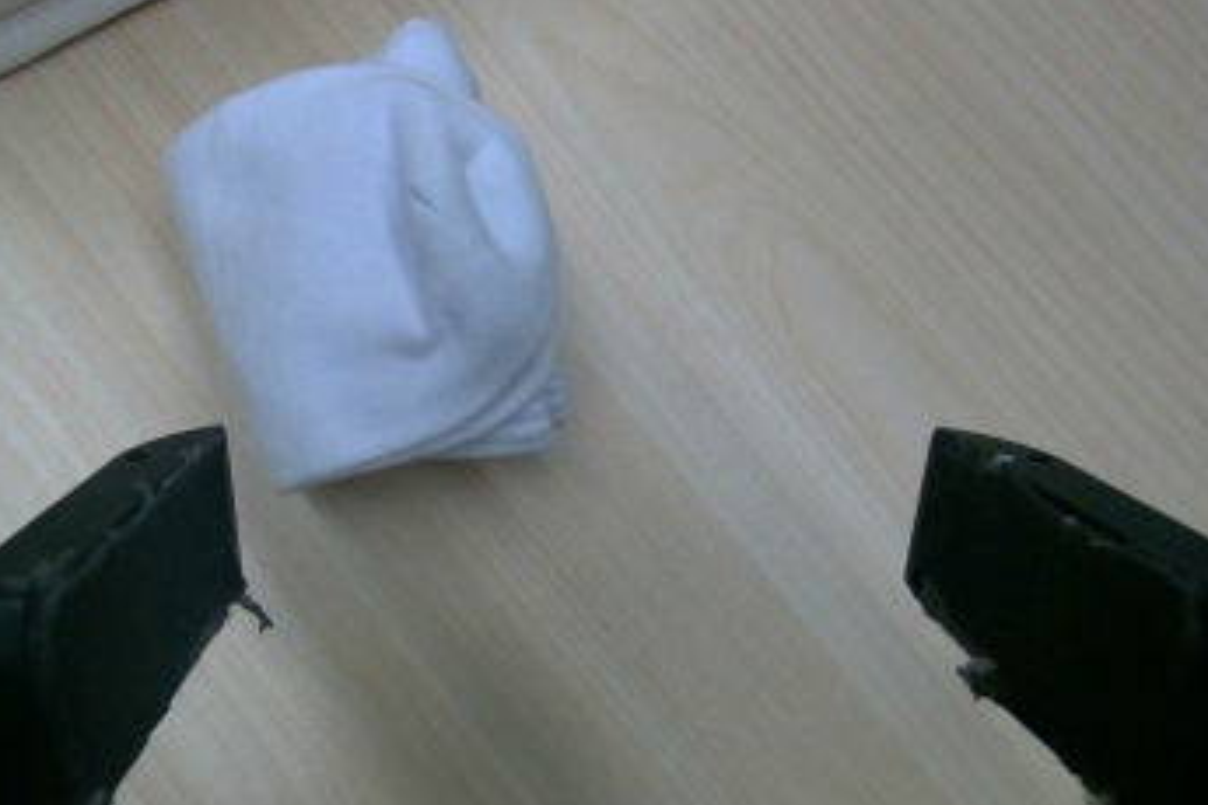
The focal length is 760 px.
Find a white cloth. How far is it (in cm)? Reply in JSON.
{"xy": [362, 211], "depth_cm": 14.8}
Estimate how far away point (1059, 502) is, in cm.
7.1
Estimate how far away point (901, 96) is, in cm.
23.3
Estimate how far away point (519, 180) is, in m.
0.156
